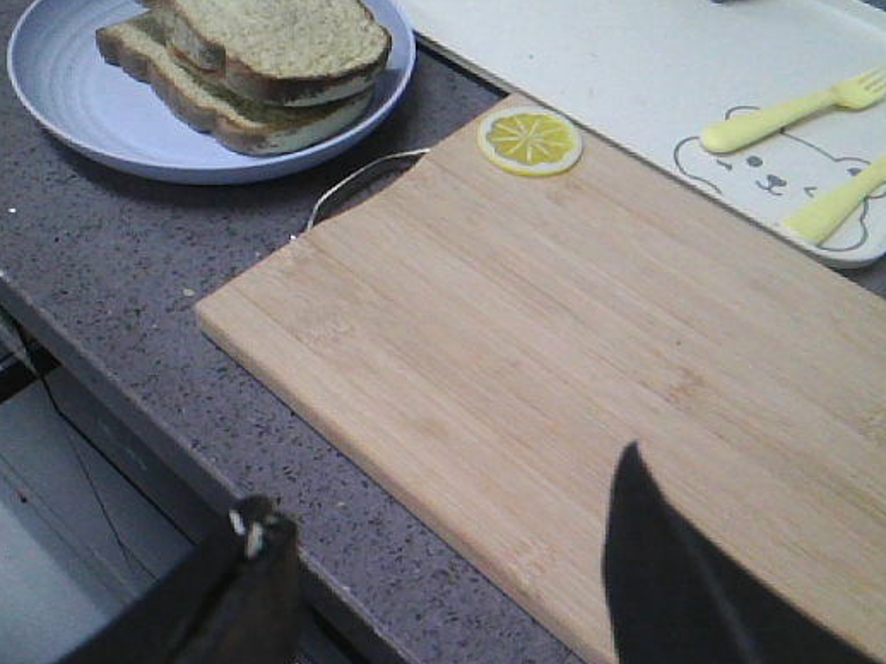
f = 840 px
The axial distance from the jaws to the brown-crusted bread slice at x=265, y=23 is 0.38 m.
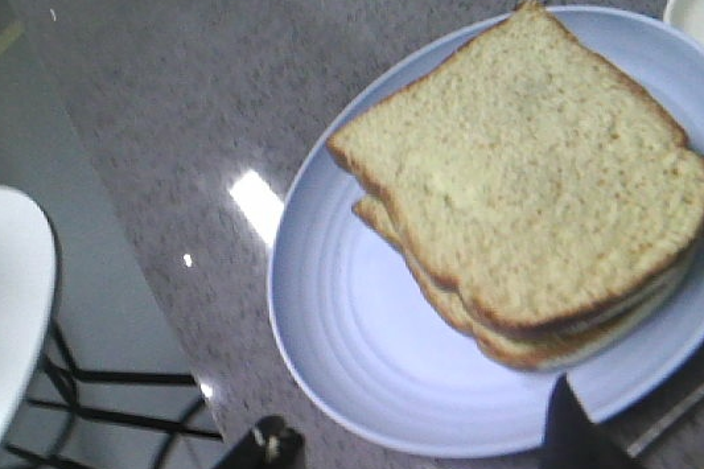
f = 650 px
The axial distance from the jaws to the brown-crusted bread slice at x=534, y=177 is 0.15 m.
